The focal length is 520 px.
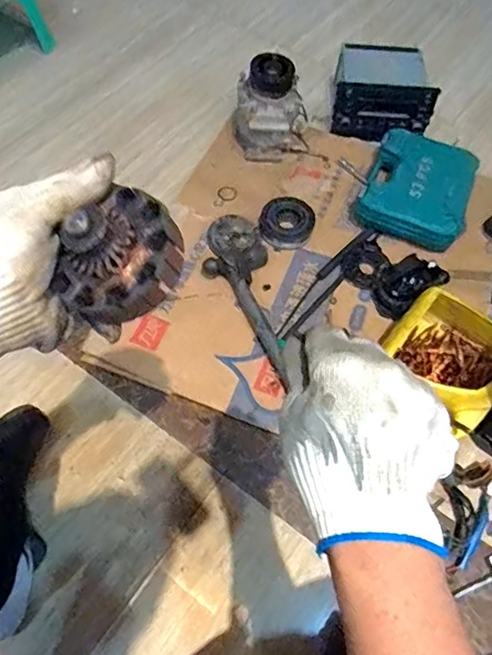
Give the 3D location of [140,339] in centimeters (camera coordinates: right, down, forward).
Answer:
(-18.0, 2.1, 88.5)

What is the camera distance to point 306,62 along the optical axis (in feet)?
4.397

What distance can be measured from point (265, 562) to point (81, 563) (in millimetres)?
261

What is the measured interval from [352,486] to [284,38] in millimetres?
1436

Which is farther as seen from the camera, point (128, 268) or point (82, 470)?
point (82, 470)

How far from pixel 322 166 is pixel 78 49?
750mm

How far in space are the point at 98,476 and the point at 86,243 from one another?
59.6cm

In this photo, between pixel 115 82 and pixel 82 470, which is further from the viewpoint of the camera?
pixel 115 82

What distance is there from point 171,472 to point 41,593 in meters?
0.234

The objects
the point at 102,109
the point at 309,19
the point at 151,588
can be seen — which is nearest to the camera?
the point at 151,588

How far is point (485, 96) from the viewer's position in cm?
130.1

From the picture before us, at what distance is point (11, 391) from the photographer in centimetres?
85.2

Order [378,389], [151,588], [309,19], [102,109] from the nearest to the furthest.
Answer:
[378,389] → [151,588] → [102,109] → [309,19]

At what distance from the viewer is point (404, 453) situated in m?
0.272

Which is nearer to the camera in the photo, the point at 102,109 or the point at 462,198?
the point at 462,198

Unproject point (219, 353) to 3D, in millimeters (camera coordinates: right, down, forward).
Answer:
(-45, 45, 889)

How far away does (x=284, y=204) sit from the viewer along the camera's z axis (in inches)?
39.65

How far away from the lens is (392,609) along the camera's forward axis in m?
0.241

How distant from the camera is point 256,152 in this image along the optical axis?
1134 millimetres

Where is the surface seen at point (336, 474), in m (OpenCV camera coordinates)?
(0.047, 0.075, 0.265)

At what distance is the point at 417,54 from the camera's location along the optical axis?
46.50 inches

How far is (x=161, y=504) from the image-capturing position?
77.5 centimetres

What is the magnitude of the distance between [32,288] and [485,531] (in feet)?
2.497
